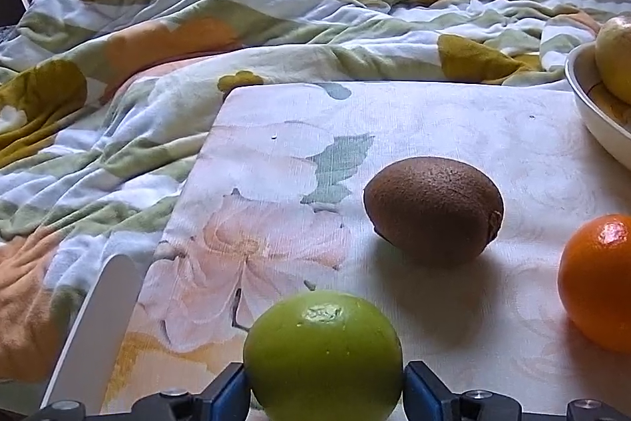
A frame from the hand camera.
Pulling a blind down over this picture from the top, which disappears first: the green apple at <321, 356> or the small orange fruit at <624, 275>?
the small orange fruit
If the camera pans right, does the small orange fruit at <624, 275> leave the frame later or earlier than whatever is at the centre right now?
later
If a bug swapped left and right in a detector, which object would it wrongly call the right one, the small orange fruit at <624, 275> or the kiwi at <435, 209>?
the kiwi
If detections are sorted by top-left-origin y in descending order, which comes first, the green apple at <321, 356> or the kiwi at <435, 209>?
the green apple
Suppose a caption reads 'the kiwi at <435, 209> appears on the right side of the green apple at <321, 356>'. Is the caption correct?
yes
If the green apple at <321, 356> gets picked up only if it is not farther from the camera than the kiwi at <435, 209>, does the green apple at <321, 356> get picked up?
yes
